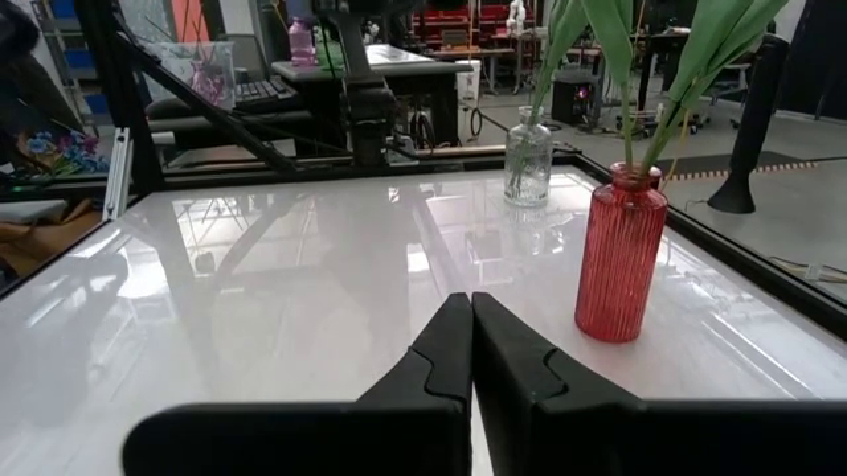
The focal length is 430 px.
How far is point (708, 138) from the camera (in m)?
4.228
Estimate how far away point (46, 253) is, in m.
1.047
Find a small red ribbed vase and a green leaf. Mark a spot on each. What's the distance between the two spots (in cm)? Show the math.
Small red ribbed vase: pixel (627, 213), depth ≈ 29.4 cm
Green leaf: pixel (618, 64), depth ≈ 26.1 cm
Difference across the image ≈ 9.2 cm
Depth difference = 29.4 - 26.1 = 3.3 cm
Total distance = √(difference across the image² + depth difference²) = √(9.2² + 3.3²) = 9.8 cm
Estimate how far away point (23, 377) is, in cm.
31.9
